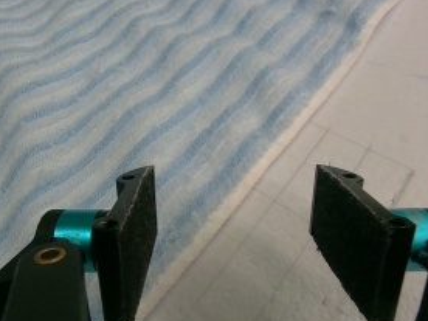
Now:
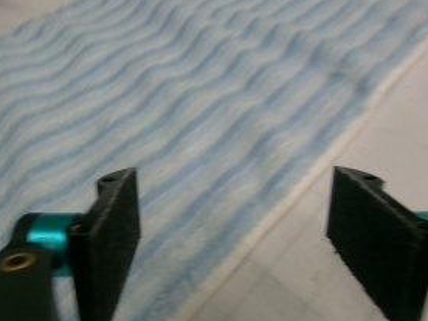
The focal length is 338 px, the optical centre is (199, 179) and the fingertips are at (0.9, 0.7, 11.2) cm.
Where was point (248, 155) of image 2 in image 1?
[247, 93]
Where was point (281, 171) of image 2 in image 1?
[281, 104]
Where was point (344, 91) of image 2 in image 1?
[335, 28]
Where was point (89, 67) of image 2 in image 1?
[73, 21]
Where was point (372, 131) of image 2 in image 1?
[366, 63]
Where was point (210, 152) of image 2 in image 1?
[207, 93]
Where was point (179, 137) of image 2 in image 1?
[174, 80]
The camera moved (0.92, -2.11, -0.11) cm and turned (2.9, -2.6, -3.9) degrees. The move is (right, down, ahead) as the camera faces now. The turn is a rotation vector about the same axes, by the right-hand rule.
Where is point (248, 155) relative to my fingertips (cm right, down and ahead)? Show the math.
Match in image 1: (247, 93)
Lens distortion: small
Corrected for the turn = (247, 93) rotated by (-2.9, 2.6, 3.9) degrees = (267, 114)
Parallax in y = 114 - 155 = -41 px
Pixels from centre = 114 - 179 = -65 px
Depth = (focal length × move down - pixels from centre × move ahead) / parallax = (338 × (-2.11) - (-65) × (-0.11)) / (-41) = (-713.18 - 7.15) / (-41) = -720.33 / (-41) = 17.6 cm
Right of the camera = (x - centre x) × depth / focal length = (248 - 199) × 17.6 / 338 = 2.6 cm
Down from the camera = (y - centre y) × depth / focal length = (155 - 179) × 17.6 / 338 = -1.2 cm
Offset = (right, down, depth) - fingertips = (2.6, -1.2, 17.6) - (0.9, 0.7, 11.2) = (1.7, -1.9, 6.4) cm
Would the fingertips close on that exact spot? no
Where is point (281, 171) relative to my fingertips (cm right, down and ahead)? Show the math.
Match in image 1: (281, 104)
Lens distortion: small
Corrected for the turn = (281, 104) rotated by (-2.9, 2.6, 3.9) degrees = (301, 127)
Parallax in y = 127 - 171 = -44 px
Pixels from centre = 127 - 179 = -52 px
Depth = (focal length × move down - pixels from centre × move ahead) / parallax = (338 × (-2.11) - (-52) × (-0.11)) / (-44) = (-713.18 - 5.72) / (-44) = -718.9 / (-44) = 16.3 cm
Right of the camera = (x - centre x) × depth / focal length = (281 - 199) × 16.3 / 338 = 4.0 cm
Down from the camera = (y - centre y) × depth / focal length = (171 - 179) × 16.3 / 338 = -0.4 cm
Offset = (right, down, depth) - fingertips = (4.0, -0.4, 16.3) - (0.9, 0.7, 11.2) = (3.1, -1.1, 5.1) cm
Would the fingertips close on that exact spot? no
